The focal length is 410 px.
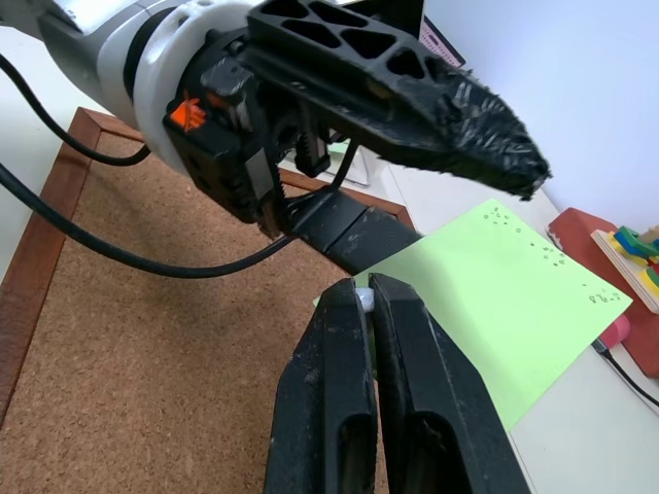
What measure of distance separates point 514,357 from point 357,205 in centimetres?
7.7

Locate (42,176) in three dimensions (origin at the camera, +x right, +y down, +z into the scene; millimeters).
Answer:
(-170, -43, 242)

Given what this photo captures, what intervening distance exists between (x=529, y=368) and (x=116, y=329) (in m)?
0.172

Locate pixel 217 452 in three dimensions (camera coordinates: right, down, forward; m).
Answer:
(-0.046, 0.090, 0.176)

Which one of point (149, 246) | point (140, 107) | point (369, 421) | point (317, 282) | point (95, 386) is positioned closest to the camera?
point (369, 421)

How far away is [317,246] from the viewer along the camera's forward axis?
150 millimetres

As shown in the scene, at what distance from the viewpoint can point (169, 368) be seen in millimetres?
189

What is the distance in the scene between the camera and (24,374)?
0.159m

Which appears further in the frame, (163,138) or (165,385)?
(165,385)

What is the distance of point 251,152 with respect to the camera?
4.59 inches

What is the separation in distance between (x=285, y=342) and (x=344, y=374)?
0.565 feet

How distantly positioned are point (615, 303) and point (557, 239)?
19.97 inches

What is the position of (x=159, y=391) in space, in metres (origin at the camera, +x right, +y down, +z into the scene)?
(-0.074, 0.065, 0.180)

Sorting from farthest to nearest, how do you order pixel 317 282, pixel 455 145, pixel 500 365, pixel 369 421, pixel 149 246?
1. pixel 317 282
2. pixel 149 246
3. pixel 500 365
4. pixel 455 145
5. pixel 369 421

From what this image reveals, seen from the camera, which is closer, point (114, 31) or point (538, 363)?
point (538, 363)

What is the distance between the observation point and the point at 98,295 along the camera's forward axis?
0.195 meters

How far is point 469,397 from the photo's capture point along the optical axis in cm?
6.2

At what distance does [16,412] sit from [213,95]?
0.462ft

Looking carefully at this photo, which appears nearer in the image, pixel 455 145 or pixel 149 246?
pixel 455 145

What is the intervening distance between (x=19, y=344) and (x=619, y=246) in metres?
0.621

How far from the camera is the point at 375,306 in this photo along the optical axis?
3.44 inches

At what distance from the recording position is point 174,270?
18.6cm

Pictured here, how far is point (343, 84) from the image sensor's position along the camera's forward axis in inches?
3.57
